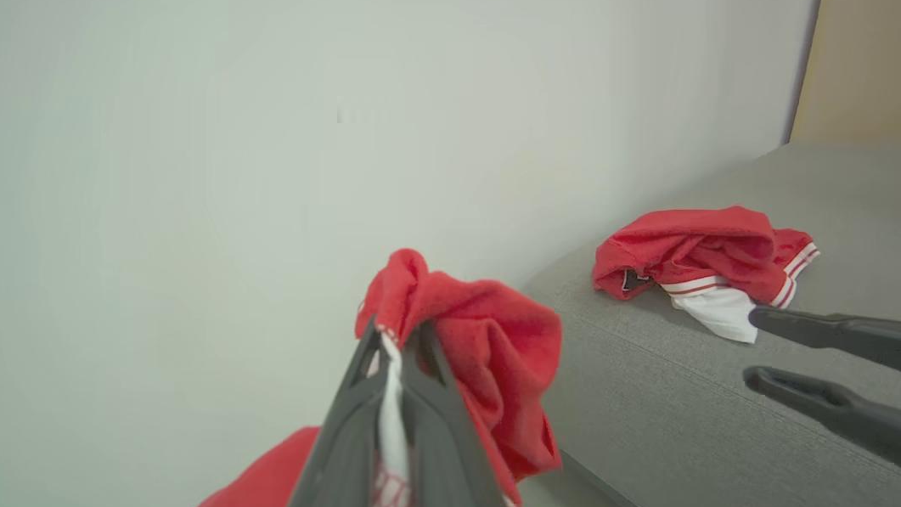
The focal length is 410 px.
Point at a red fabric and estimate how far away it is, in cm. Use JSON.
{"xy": [680, 247], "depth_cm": 44.1}
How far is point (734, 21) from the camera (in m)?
0.862
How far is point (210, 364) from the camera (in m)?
0.536
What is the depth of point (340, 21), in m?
0.472
